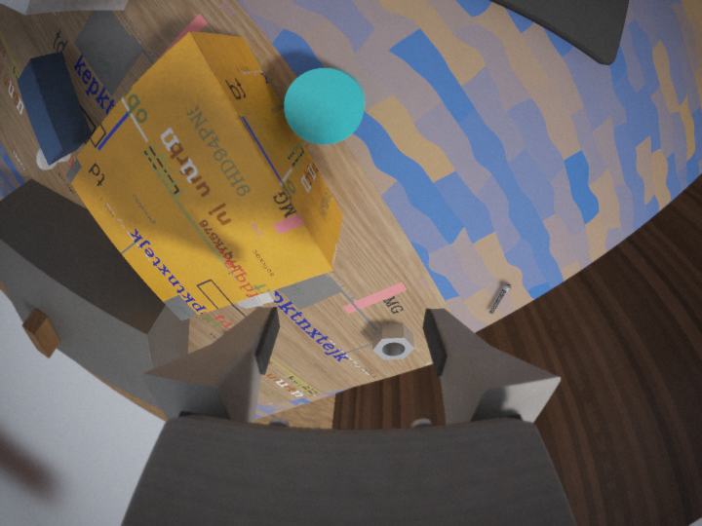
* **the cylinder at <325, 105> observed depth:** 5.0 in.
* **distance from camera to the block at <62, 112>:** 4.9 in.
* **spatial distance the box at <208, 181> to the nut at <393, 335>:** 7.4 in.
* **depth offset the bolt at <500, 296> relative to the surface at <479, 125>:** 2.9 in.
* **the nut at <393, 335> depth:** 9.6 in.
* **distance from camera to the surface at <206, 72>:** 3.6 in.
